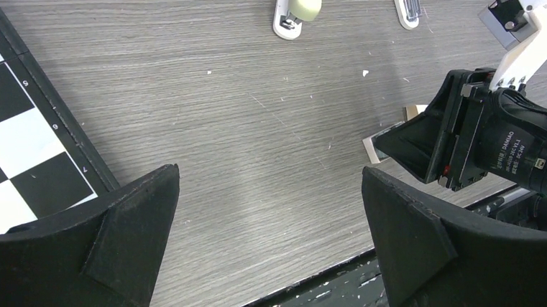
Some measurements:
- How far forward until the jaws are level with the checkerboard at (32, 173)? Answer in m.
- 0.030 meters.
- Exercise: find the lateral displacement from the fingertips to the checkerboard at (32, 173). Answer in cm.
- Left 15.8 centimeters.
